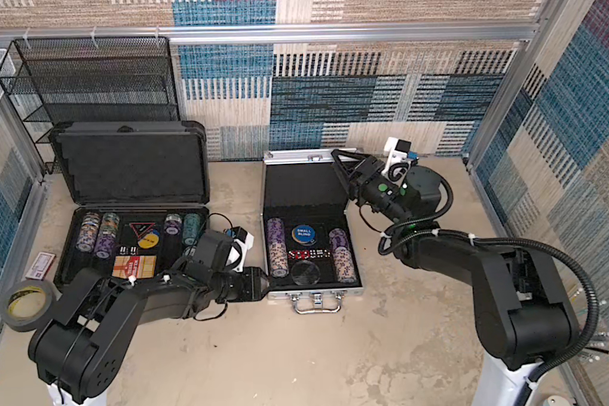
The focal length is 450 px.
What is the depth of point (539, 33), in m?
0.955
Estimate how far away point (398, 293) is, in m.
0.983
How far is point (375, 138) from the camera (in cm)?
122.8
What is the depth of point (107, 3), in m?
0.914
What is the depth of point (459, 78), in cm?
107.9
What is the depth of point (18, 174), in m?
1.179
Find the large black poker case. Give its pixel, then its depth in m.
(135, 192), 1.069 m
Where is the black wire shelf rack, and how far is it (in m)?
(47, 85), 1.076 m
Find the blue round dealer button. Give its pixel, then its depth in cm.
(305, 235), 106.0 cm
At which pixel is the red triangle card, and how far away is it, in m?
(140, 228), 1.075 m
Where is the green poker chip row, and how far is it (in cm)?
(190, 225), 105.0 cm
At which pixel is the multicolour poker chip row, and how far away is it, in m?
(97, 230), 1.049 m
